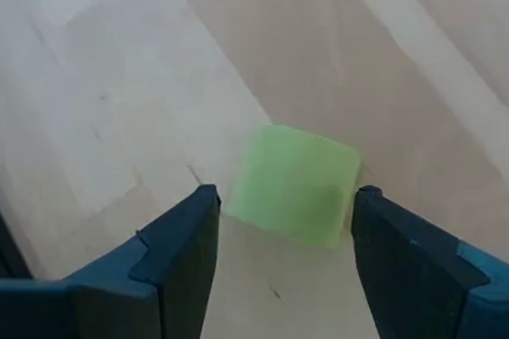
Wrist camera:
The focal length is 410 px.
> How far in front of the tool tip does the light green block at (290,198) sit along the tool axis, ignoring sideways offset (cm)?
Roughly 1.4 centimetres.
